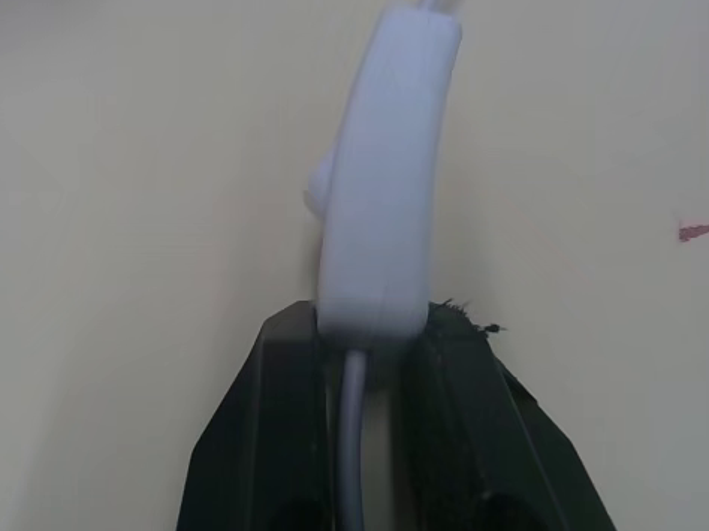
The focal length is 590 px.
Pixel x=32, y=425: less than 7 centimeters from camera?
no
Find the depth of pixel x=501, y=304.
about 10.9 centimeters
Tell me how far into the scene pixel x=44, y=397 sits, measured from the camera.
about 11.3 centimeters
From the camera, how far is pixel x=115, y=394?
about 11.1 centimeters
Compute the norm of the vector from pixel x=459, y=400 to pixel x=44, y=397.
about 8.7 centimeters
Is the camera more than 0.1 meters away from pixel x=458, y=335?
no
